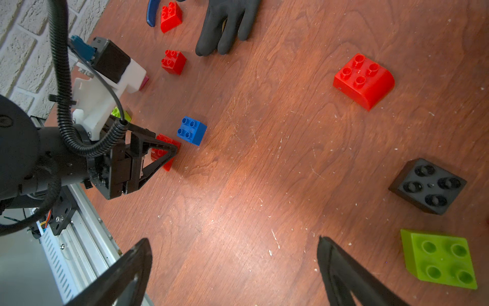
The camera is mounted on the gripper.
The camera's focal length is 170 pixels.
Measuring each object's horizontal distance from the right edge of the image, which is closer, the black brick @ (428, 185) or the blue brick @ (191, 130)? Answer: the black brick
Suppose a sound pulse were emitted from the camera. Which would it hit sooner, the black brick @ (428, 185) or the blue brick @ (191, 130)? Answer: the black brick
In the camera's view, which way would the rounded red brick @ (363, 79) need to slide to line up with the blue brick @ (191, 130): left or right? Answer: left
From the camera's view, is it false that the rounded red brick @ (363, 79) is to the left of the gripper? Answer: yes
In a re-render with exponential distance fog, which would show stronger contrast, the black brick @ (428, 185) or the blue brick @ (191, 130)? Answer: the black brick
